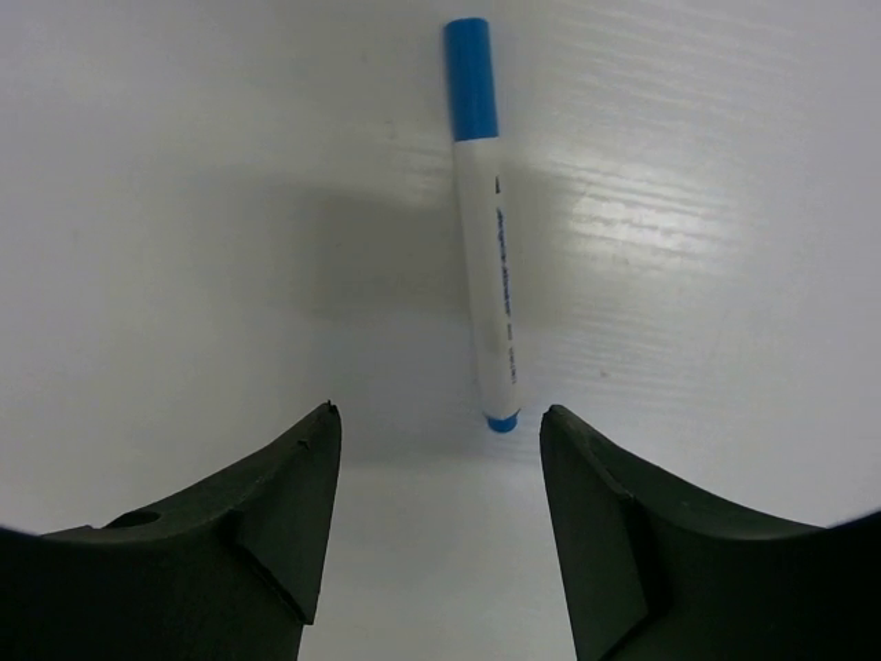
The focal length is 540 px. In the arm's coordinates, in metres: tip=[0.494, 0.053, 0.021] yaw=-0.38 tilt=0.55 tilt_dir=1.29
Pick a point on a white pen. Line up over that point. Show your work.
White pen: pixel (465, 35)
Going straight down, the gripper lands at: (447, 370)
Error right in the picture ~ 0.006 m
Error up in the picture ~ 0.099 m
Picture right, in the arm's axes = (cos(yaw), sin(yaw)) = (cos(-0.38), sin(-0.38)) = (0.929, -0.371)
Picture up, in the arm's axes = (-sin(yaw), cos(yaw)) = (0.371, 0.929)
Move = error right * picture right + error up * picture up = 0.006 * (0.929, -0.371) + 0.099 * (0.371, 0.929) = (0.042, 0.090) m
Goal = tip + move = (0.494, 0.053) + (0.042, 0.090) = (0.536, 0.143) m
Length of the move = sqrt(0.042**2 + 0.090**2) = 0.099 m
Already lined up (within 0.02 m)? 0.099 >= 0.02, so no
